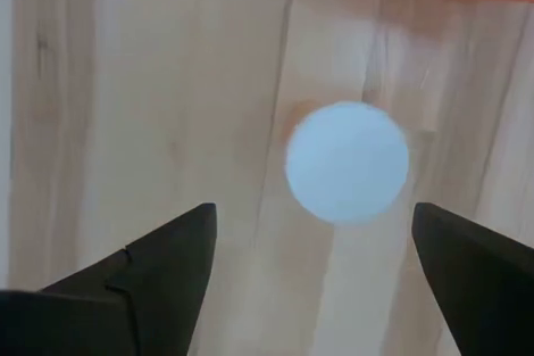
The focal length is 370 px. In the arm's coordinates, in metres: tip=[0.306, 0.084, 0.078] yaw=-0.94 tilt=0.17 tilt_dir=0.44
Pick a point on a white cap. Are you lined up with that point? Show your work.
White cap: at (348, 160)
Where the gripper would land: (307, 192)
Error right in the picture ≈ 0.015 m
Error up in the picture ≈ 0.012 m
Picture right, in the arm's axes = (cos(yaw), sin(yaw)) = (cos(-0.94), sin(-0.94)) = (0.590, -0.808)
Picture up, in the arm's axes = (-sin(yaw), cos(yaw)) = (0.808, 0.590)
Move = error right × picture right + error up × picture up = 0.015 × (0.590, -0.808) + 0.012 × (0.808, 0.590) = (0.019, -0.005) m
Target = tip + move = (0.306, 0.084) + (0.019, -0.005) = (0.325, 0.079) m
Length of the move = √(0.019² + (-0.005)²) = 0.01965 m
Lined up (within 0.02 m)? 0.01965 < 0.02, so yes
